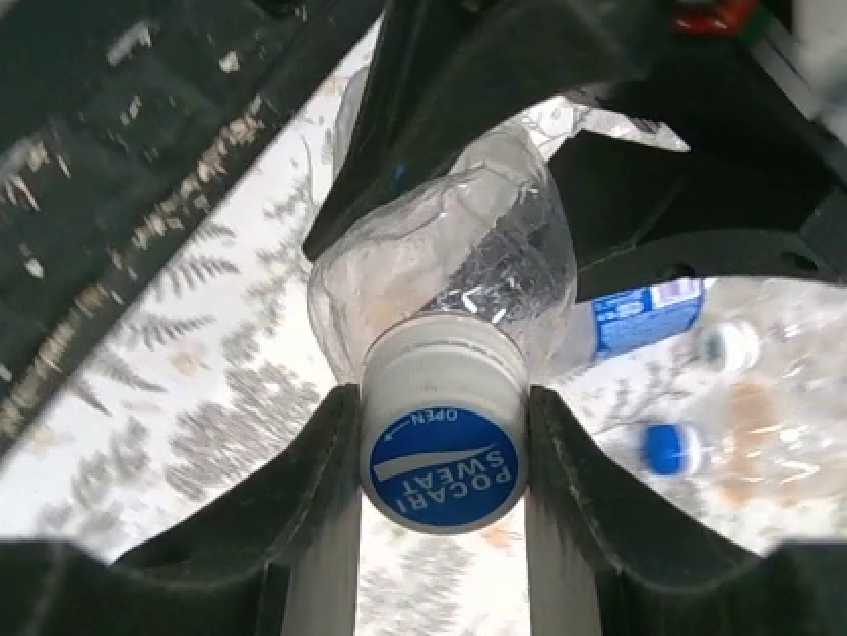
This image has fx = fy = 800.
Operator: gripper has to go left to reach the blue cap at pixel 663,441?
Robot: No.
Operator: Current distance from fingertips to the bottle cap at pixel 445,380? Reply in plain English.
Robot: Straight-line range from the fingertips to the bottle cap at pixel 445,380: 0.019 m.
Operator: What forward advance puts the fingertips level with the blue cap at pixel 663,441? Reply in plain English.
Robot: Ignoring sideways offset, the blue cap at pixel 663,441 is ahead of the fingertips along the gripper's axis by 0.154 m.
